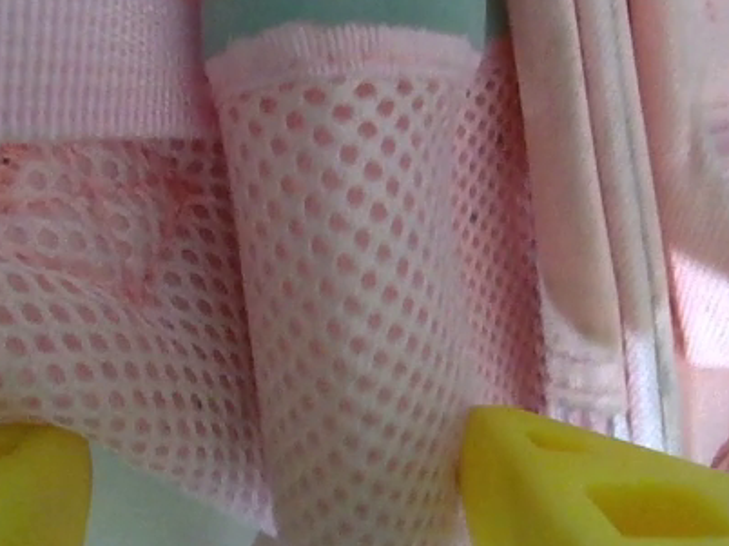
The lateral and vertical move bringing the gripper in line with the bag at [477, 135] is 3.1 centimetres right and 3.1 centimetres up.
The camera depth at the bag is 10.9 centimetres.
